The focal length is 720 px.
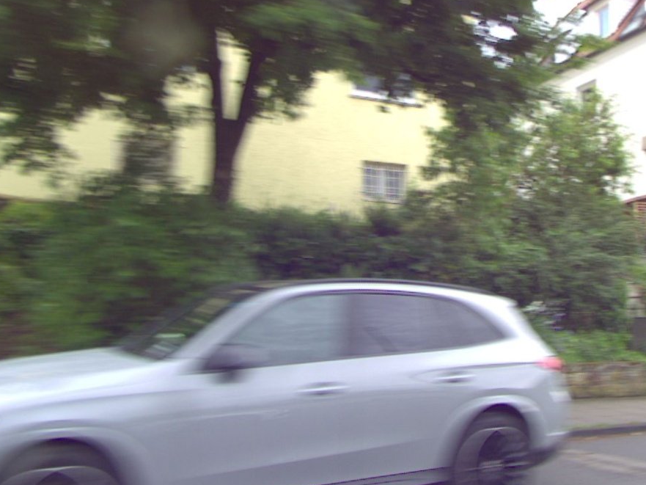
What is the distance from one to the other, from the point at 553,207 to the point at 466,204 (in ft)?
12.1

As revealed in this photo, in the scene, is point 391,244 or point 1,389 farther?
point 391,244

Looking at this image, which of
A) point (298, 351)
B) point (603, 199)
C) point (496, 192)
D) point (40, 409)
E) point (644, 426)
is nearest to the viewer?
point (40, 409)

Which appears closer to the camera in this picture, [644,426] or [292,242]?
[644,426]

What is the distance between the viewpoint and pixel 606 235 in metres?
13.0

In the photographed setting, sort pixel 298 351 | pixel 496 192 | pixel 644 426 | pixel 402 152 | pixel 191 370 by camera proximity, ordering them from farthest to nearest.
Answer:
pixel 402 152, pixel 496 192, pixel 644 426, pixel 298 351, pixel 191 370

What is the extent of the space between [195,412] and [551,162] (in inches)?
520

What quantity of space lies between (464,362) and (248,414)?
5.24 ft

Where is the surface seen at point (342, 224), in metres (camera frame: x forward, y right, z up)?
(12.76, 0.37, 0.29)

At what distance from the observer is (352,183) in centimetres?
1702

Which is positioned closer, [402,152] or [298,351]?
[298,351]

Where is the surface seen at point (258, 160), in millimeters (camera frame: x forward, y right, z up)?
(16220, -1371, 1703)

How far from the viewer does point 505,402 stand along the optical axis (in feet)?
17.2

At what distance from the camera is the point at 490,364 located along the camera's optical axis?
498 centimetres

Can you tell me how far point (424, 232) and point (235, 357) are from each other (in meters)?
8.96

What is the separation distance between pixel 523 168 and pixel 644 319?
207 inches

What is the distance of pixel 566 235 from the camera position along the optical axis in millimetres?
12142

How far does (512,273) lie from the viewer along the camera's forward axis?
40.3 ft

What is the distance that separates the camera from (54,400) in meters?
3.78

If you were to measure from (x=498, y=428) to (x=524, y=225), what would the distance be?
9.76 metres

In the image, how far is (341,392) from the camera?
448 centimetres

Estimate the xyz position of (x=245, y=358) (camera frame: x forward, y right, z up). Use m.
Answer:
(4.32, -0.46, -0.66)

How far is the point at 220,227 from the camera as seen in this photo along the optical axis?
29.3 ft
